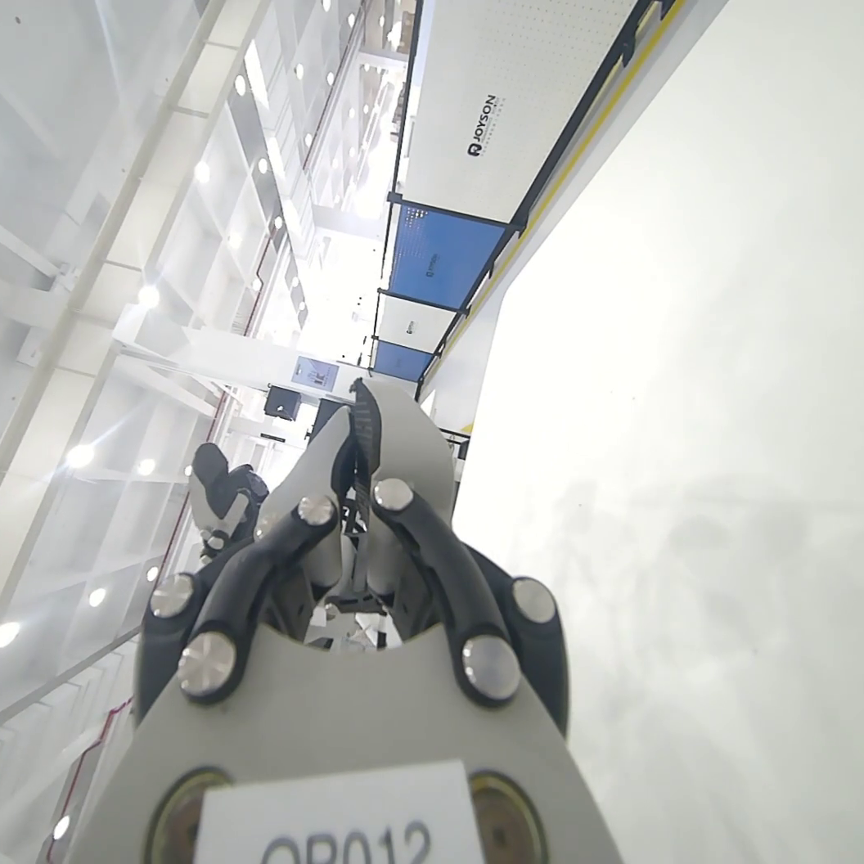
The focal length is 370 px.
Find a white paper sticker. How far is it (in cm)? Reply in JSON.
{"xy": [411, 814], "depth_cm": 4.4}
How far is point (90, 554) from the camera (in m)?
3.85
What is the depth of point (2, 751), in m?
3.24
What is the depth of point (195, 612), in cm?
7.0
